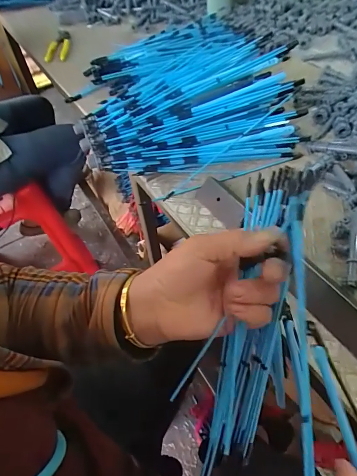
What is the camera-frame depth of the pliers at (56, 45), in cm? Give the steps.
Edges: (61, 30), (48, 63)
True size across the line of sight ≈ 8.9 cm
Size in the image = √((61 − 48)² + (63 − 30)²) = 35 px
Focal length ≈ 340 px
Depth = focal length × true size ÷ size in the image = 340 × 8.9 ÷ 35 = 86.5 cm
